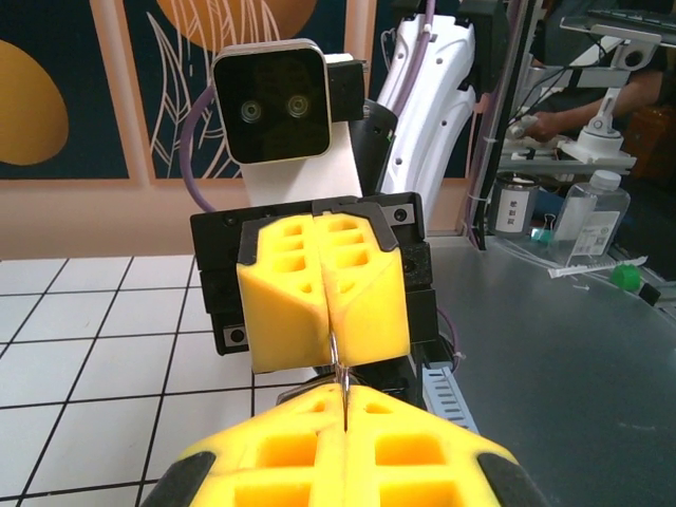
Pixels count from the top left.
Pixel (538, 156) sits 1220 millimeters from the camera.
The distance from the camera to pixel (646, 258) comes out to 760 millimeters.
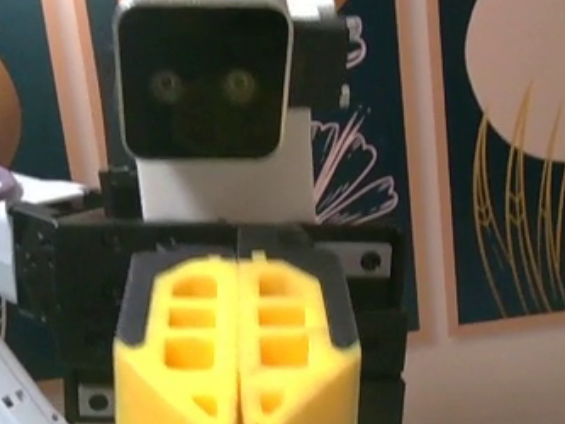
Pixel (467, 61) sits 725 millimeters from the camera.
The distance from the camera to pixel (151, 273) comes out to 156 millimeters.
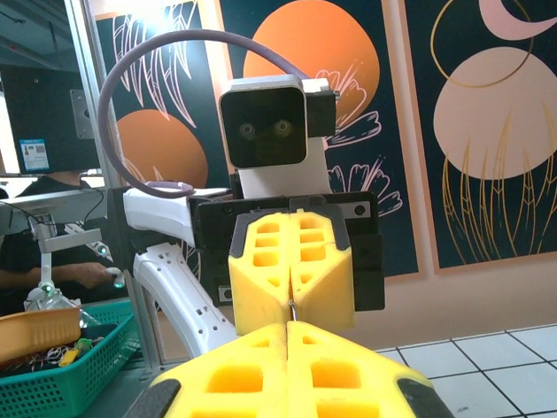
Pixel (51, 159) sits 785 millimeters from the camera.
The distance from the camera to pixel (83, 135) comes out to 829 millimeters.
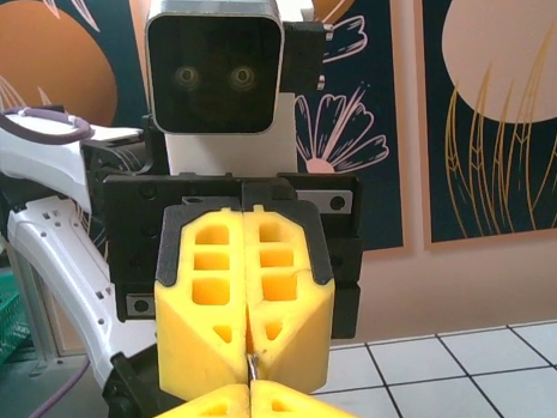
Pixel (382, 201) sits 721 millimeters from the camera.
The distance from the camera to pixel (235, 308) comes out to 120 millimeters.
